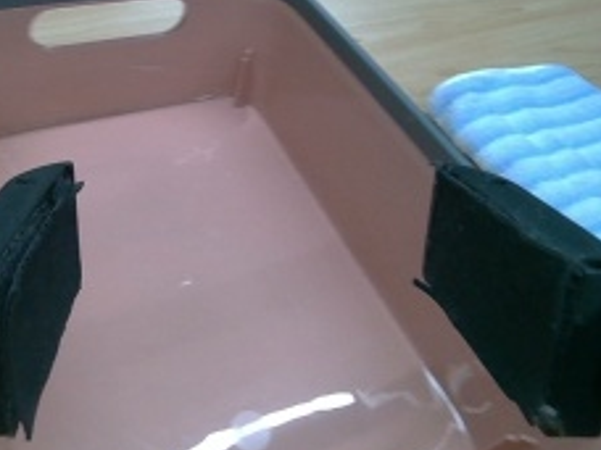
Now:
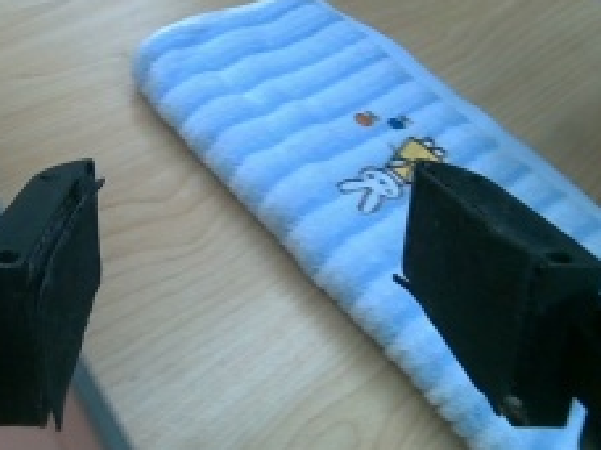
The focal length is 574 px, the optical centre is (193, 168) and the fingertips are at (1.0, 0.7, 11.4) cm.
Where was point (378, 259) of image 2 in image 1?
out of view
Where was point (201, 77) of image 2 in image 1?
[492, 117]
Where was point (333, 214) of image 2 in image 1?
out of view
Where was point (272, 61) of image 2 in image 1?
[546, 116]
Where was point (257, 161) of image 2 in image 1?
[548, 188]
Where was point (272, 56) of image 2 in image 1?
[545, 111]
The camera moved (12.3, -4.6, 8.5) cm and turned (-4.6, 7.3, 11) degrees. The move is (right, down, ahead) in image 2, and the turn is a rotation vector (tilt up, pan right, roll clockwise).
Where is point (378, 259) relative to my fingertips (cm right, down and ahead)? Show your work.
In image 1: out of view, so can't triangulate
Estimated depth ≈ 22.0 cm
Right of the camera = (x − centre x) × depth / focal length = (378 − 193) × 22.0 / 574 = 7.1 cm
Down from the camera = (y − centre y) × depth / focal length = (259 − 168) × 22.0 / 574 = 3.5 cm
Offset = (right, down, depth) − fingertips = (7.1, 3.5, 22.0) − (1.0, 0.7, 11.4) = (6.1, 2.8, 10.6) cm
Between the fingers? no
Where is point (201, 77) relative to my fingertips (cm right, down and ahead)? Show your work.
In image 1: (492, 117)
Lens distortion: small
Without the rotation = (492, 117) rotated by (4.6, -7.3, -11) degrees = (390, 27)
Disparity in x = 390 − 201 = 189 px
Pixels from centre = 390 − 193 = 197 px
Depth = (focal length × move right − pixels from centre × move ahead) / disparity = (574 × 12.3 − 197 × 8.5) / 189 = (7060.2 − 1674.5) / 189 = 5385.7 / 189 = 28.5 cm
Right of the camera = (x − centre x) × depth / focal length = (201 − 193) × 28.5 / 574 = 0.4 cm
Down from the camera = (y − centre y) × depth / focal length = (77 − 168) × 28.5 / 574 = -4.5 cm
Offset = (right, down, depth) − fingertips = (0.4, -4.5, 28.5) − (1.0, 0.7, 11.4) = (-0.6, -5.2, 17.1) cm
Between the fingers? no
